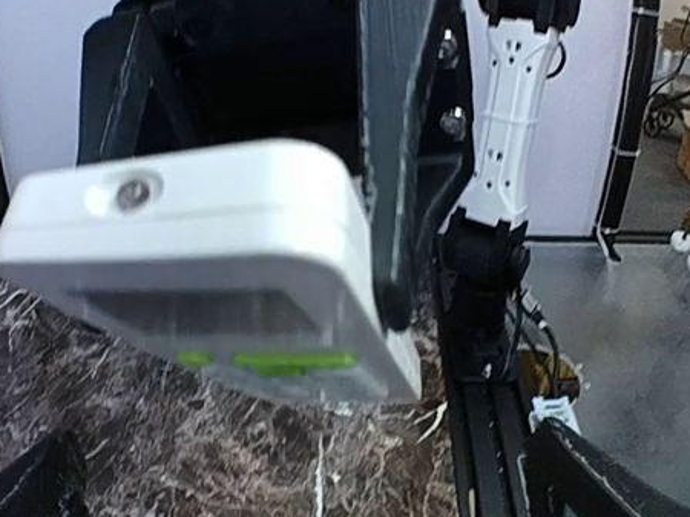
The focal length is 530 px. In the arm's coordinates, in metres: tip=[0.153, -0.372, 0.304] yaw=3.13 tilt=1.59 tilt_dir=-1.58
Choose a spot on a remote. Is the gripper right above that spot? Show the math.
Remote: pixel (201, 256)
Going straight down, the gripper lands at: (307, 460)
Offset right in the image ≈ -0.013 m
Offset up in the image ≈ -0.012 m (measured in the arm's xy plane; from this camera angle, the point appears above the landing spot)
Image right, in the arm's axes = (cos(yaw), sin(yaw)) = (cos(3.13), sin(3.13)) = (-1.000, 0.012)
Image up, in the arm's axes = (-sin(yaw), cos(yaw)) = (-0.012, -1.000)
Move = offset right * image right + offset up * image up = -0.013 * (-1.000, 0.012) + (-0.012) * (-0.012, -1.000) = (0.013, 0.012) m
Target = tip + move = (0.153, -0.372) + (0.013, 0.012) = (0.166, -0.360) m
Distance to move = sqrt(0.013^2 + 0.012^2) = 0.018 m
Lined up (within 0.02 m)? 0.018 < 0.02, so yes
